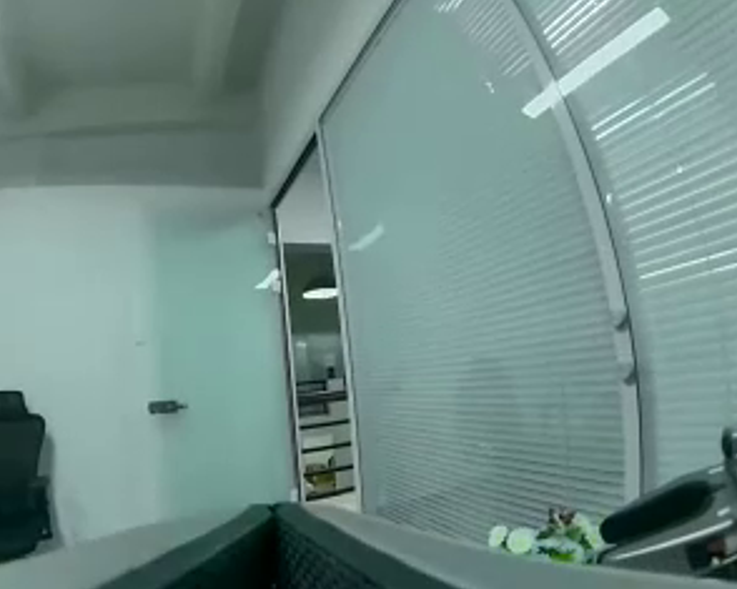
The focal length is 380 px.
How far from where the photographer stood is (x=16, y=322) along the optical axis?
5.416 ft

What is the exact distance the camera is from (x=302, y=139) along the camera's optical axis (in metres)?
2.02

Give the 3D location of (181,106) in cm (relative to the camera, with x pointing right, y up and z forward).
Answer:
(-136.7, 149.2, 253.8)

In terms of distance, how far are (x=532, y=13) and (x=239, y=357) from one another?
7.200 feet

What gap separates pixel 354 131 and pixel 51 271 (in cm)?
197.4

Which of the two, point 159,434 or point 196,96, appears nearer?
point 159,434

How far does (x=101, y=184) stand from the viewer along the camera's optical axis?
6.893 ft

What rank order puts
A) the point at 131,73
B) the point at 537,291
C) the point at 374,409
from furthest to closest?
the point at 131,73
the point at 374,409
the point at 537,291

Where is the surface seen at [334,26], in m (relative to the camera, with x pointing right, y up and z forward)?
(-0.107, 1.279, 1.626)

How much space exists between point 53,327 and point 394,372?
2011 mm

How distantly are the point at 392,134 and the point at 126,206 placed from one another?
185.9cm

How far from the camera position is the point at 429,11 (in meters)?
1.09

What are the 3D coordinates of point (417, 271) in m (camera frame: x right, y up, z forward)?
(0.155, 0.072, 1.223)

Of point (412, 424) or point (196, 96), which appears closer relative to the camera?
point (412, 424)

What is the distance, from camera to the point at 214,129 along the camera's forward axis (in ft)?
8.59

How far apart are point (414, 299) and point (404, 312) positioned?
0.223 feet

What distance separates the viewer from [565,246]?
793mm

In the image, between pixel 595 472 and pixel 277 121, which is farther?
pixel 277 121

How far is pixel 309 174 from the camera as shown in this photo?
7.421 feet

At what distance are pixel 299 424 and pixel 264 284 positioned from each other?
0.99 m

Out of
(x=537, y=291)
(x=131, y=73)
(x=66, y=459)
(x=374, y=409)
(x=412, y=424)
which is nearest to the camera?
(x=537, y=291)

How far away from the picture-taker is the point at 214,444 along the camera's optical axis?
6.811 ft

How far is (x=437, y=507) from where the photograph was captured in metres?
1.10
